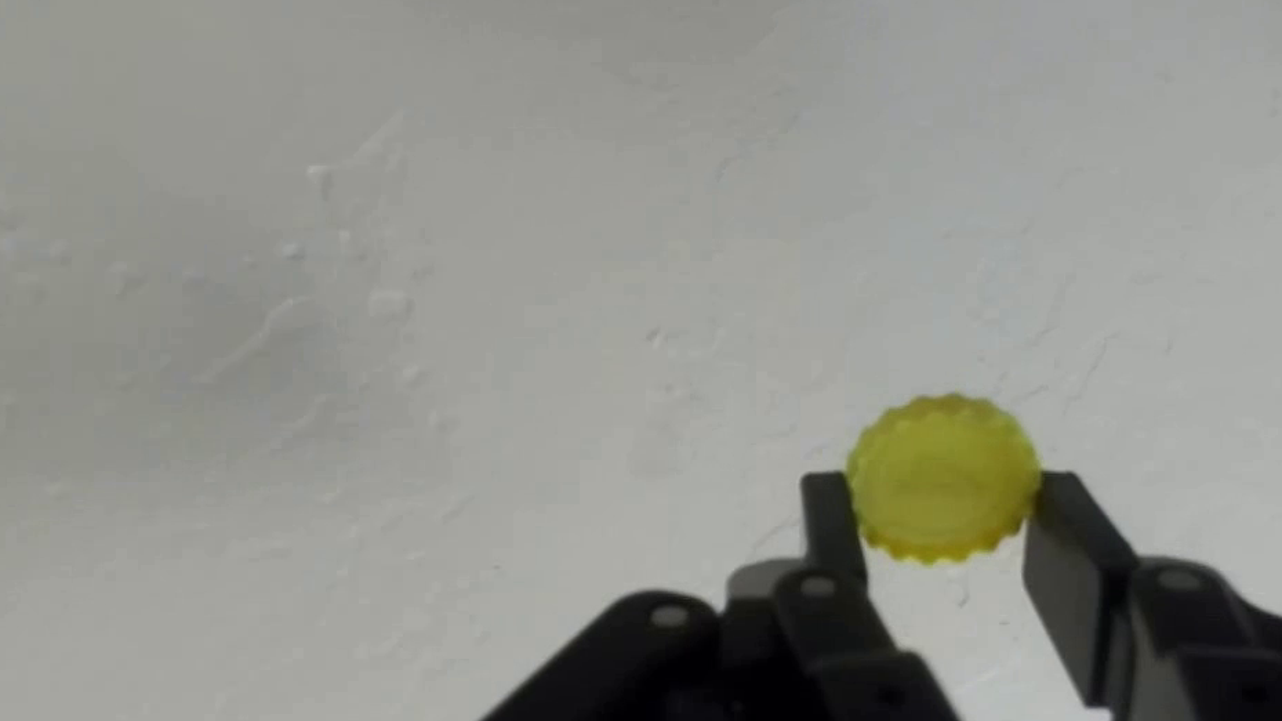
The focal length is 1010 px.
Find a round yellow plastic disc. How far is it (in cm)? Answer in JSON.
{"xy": [943, 462], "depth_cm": 16.9}
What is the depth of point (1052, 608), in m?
0.15
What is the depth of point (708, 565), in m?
0.25
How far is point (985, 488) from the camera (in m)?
0.17
